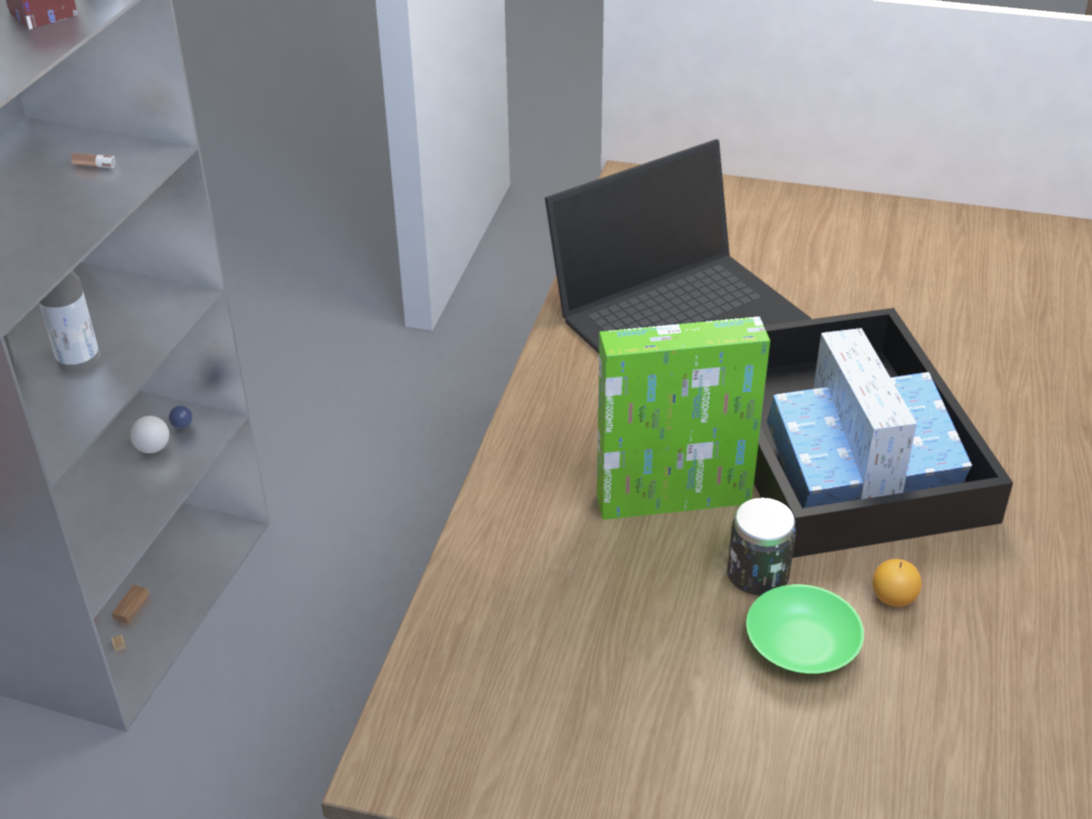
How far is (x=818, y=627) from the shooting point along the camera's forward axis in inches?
69.68

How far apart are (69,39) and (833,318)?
1.159 m

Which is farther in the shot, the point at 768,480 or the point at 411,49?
the point at 411,49

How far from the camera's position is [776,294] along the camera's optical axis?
2.302 meters

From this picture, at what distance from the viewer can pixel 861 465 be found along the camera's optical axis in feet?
6.176

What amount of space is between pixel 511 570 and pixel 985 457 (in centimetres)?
65.0

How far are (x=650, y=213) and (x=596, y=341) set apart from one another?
0.236m

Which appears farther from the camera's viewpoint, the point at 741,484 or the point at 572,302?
the point at 572,302

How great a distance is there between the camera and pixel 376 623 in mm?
2613

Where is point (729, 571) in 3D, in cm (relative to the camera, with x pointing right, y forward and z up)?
(23.5, 182.6, -20.8)

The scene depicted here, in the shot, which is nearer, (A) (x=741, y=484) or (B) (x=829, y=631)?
(B) (x=829, y=631)

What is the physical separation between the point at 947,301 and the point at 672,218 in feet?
1.523

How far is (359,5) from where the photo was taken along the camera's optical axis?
4669mm

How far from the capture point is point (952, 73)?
2.384m

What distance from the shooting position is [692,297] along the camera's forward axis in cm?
229.9

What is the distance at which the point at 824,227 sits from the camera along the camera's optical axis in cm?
247.5

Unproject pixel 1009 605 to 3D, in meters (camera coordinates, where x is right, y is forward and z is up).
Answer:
(0.586, 1.800, -0.248)
